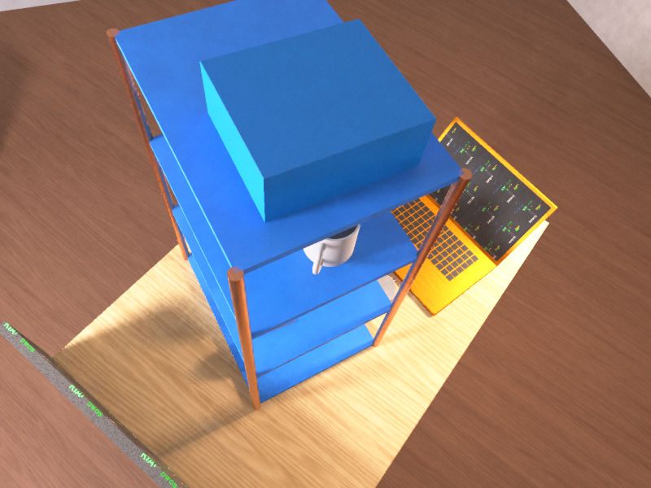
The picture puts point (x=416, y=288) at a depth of 4.3 ft.
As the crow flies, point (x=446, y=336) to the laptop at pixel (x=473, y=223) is 1.1 ft.
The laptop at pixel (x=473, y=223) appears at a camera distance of 4.5 ft.
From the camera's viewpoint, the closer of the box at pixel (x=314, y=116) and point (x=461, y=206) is the box at pixel (x=314, y=116).
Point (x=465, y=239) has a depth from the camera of 4.6 ft.
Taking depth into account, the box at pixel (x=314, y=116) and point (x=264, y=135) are 0.2 ft apart.
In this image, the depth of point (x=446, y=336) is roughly 4.1 ft.
